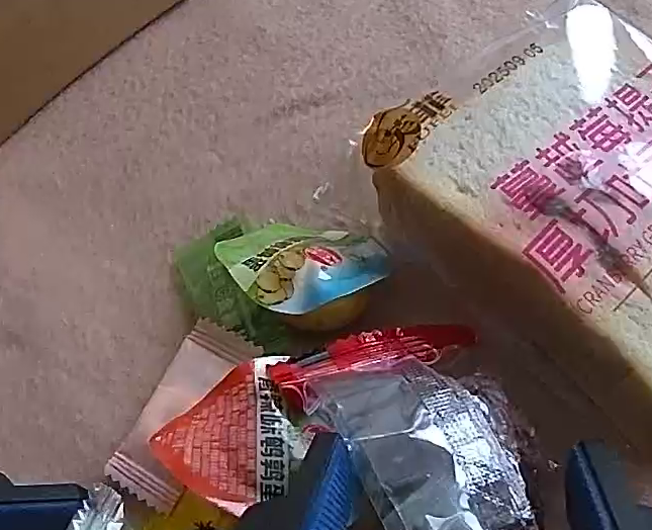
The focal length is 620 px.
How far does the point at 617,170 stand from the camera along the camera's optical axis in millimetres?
128

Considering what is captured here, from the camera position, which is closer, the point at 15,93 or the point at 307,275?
the point at 307,275

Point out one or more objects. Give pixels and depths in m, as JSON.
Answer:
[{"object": "bagged bread slice", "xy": [612, 254], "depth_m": 0.120}, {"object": "green-lidded jelly cup", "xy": [298, 279], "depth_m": 0.149}]

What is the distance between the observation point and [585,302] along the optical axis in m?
0.118

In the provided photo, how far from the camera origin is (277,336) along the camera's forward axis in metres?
0.163

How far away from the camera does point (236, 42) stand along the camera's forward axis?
24.4cm

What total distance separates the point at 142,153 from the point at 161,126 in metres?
0.013

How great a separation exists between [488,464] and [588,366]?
0.033 metres

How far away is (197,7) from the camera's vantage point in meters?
0.272

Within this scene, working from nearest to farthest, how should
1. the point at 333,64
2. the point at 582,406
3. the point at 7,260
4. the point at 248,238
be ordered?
the point at 582,406 < the point at 248,238 < the point at 7,260 < the point at 333,64

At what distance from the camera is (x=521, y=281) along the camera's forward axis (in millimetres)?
127

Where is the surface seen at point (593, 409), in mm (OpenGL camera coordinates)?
(57, -31, -123)

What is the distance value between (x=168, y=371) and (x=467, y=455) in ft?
0.283

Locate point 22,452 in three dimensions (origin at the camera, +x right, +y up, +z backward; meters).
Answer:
(-0.091, -0.052, -0.161)

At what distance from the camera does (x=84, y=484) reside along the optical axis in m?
0.152

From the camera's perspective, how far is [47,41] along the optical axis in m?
0.234

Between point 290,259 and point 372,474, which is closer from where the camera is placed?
point 372,474

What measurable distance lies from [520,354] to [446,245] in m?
0.031
